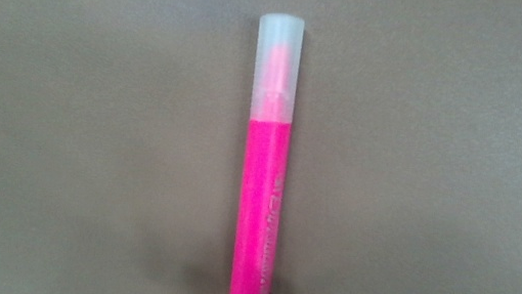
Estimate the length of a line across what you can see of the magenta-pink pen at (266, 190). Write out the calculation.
Physical size ≈ 1.6 cm
Endpoints: (240, 187), (283, 192)
Size in the image = sqrt((283 - 240)^2 + (192 - 187)^2) = 43 px
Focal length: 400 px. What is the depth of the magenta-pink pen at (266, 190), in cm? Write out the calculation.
Depth = focal length * physical size / size in the image = 400 * 1.6 / 43 = 14.9 cm
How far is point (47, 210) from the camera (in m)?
0.163
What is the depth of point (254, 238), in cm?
14.4
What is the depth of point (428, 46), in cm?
13.6
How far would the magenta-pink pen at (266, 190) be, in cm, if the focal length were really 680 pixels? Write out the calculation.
Depth = focal length * physical size / size in the image = 680 * 1.6 / 43 = 25.3 cm
